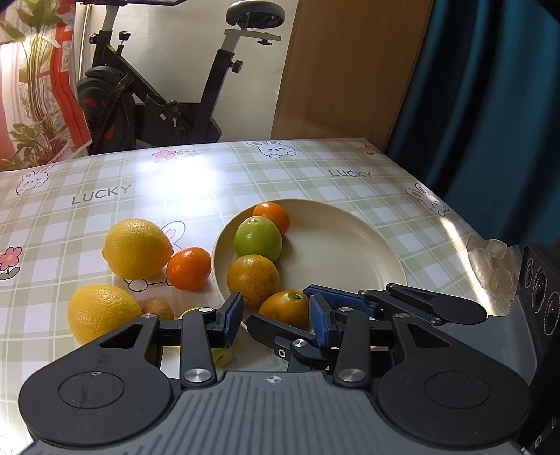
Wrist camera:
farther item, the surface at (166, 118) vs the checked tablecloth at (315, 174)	the surface at (166, 118)
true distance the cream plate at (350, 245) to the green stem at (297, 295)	138 mm
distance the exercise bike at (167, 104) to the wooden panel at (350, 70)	581 mm
